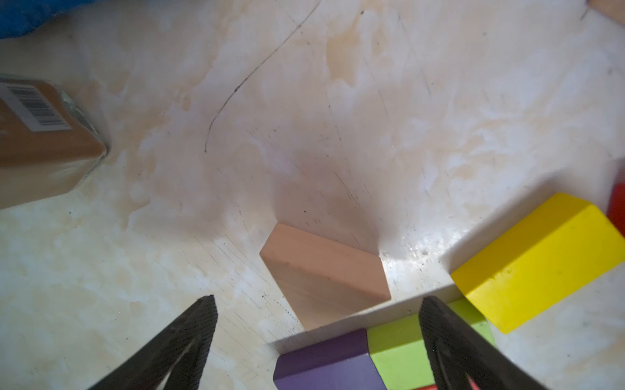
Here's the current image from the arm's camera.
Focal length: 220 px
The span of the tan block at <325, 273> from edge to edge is 46 mm.
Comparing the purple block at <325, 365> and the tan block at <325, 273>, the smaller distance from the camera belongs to the tan block.
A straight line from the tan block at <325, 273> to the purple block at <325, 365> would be 67 mm long.
